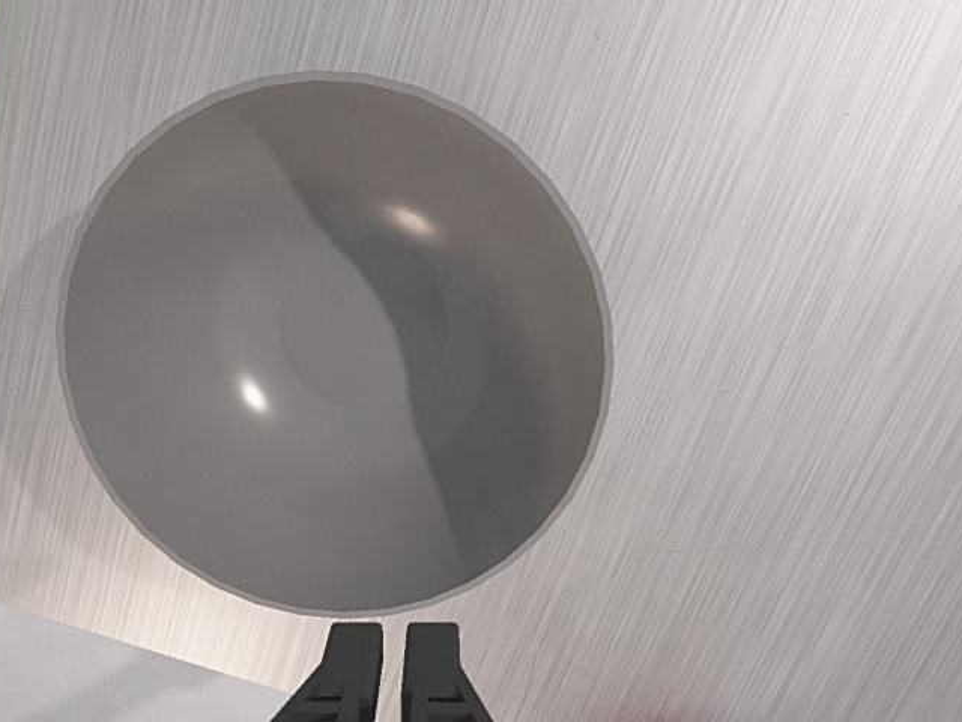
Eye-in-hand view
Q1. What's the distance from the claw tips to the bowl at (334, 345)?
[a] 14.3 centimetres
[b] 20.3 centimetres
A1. b

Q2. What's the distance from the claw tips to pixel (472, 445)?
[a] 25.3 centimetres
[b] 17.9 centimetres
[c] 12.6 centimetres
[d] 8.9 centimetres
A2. b

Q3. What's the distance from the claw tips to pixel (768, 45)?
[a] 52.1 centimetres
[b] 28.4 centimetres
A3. b

